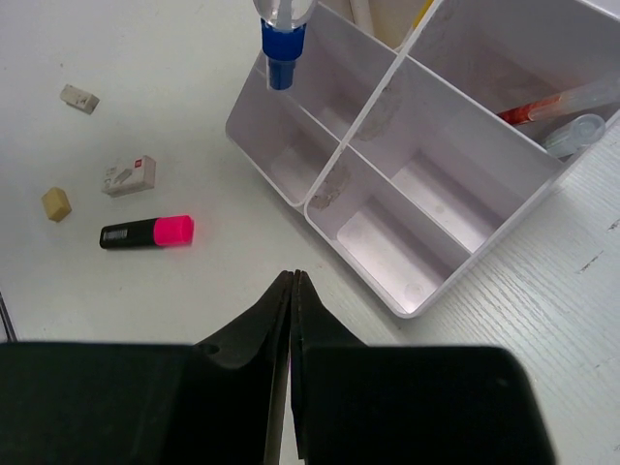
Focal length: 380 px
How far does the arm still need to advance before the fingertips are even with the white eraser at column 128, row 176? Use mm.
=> 205
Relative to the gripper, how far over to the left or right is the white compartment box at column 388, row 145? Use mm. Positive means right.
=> +58
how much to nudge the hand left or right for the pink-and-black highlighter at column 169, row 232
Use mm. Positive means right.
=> -123
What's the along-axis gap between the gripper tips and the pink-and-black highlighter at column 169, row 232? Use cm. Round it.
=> 14
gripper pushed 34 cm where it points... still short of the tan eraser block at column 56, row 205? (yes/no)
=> no
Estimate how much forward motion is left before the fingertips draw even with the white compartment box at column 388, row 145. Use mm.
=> 127
